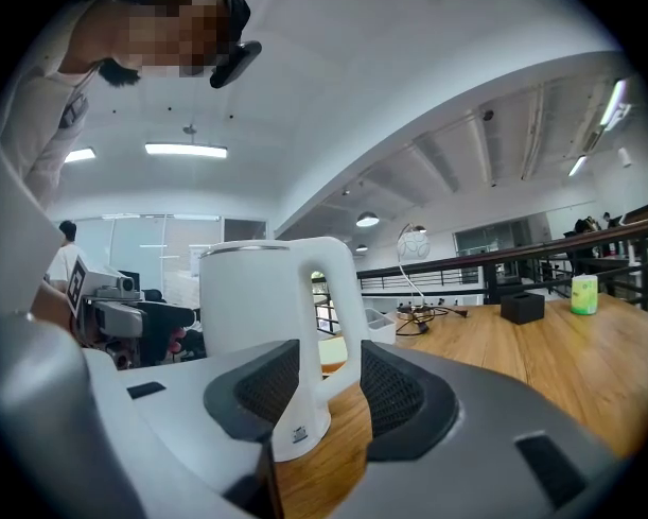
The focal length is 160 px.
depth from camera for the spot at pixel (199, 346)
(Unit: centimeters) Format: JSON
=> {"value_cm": 152}
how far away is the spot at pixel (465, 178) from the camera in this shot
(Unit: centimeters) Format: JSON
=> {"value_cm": 385}
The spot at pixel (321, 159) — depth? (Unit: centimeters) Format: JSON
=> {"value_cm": 211}
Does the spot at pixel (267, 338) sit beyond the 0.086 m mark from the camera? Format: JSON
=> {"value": true}
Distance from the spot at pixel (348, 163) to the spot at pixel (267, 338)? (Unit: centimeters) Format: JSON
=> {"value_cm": 194}
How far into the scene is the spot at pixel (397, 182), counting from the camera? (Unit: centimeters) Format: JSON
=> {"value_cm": 432}
